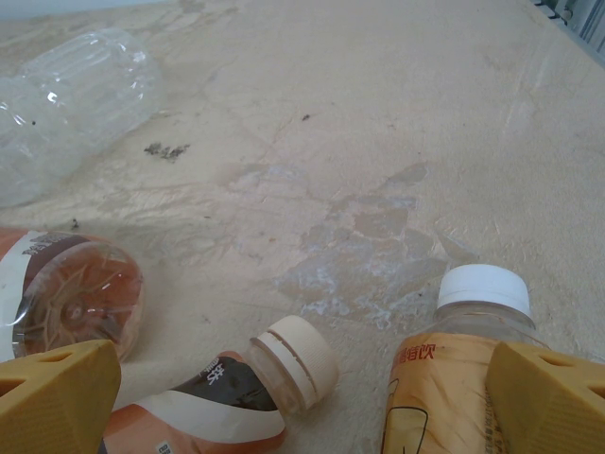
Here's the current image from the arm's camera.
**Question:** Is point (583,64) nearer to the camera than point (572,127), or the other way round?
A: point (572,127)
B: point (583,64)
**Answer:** A: point (572,127)

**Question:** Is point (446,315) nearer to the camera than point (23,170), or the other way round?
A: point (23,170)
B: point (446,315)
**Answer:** B: point (446,315)

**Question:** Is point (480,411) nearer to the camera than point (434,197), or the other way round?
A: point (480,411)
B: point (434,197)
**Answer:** A: point (480,411)

